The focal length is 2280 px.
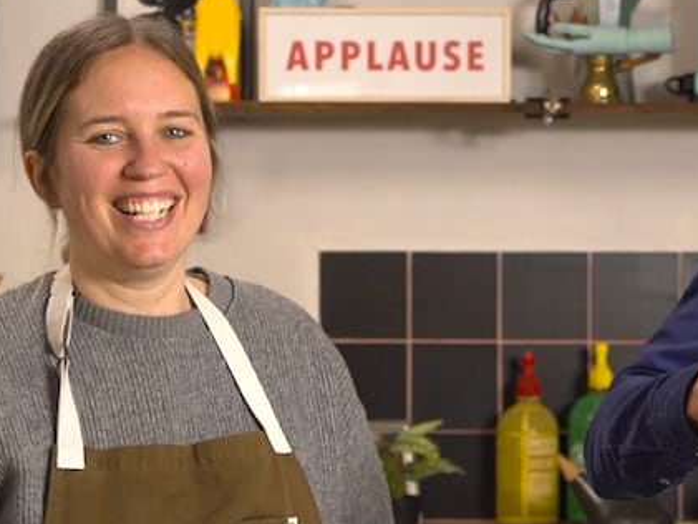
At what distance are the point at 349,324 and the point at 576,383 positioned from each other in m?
0.47

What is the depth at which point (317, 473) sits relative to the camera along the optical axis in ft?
7.87

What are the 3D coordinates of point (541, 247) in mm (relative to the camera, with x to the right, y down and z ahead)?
(381, -29, 4519)

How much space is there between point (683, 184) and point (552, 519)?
0.71m

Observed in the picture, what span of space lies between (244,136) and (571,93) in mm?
646

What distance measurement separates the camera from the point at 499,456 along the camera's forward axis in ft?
14.7

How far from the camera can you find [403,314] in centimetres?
455

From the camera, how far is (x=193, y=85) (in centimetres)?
243

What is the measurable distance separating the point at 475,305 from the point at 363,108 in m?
0.49

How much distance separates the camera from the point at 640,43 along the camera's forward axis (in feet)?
14.0

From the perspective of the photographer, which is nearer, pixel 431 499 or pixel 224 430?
pixel 224 430

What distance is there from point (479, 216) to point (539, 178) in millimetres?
140

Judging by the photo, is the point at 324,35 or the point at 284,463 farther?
the point at 324,35

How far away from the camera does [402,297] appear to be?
4.54 meters

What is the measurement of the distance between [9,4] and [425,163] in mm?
862

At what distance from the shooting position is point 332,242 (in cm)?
453

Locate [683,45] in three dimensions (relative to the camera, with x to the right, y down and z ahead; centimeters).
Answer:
(66, -43, 446)

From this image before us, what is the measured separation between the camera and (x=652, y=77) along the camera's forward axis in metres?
4.49

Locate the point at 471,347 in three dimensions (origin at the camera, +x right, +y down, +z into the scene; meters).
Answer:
(0.24, 0.17, 4.55)

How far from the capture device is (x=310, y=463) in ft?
7.86
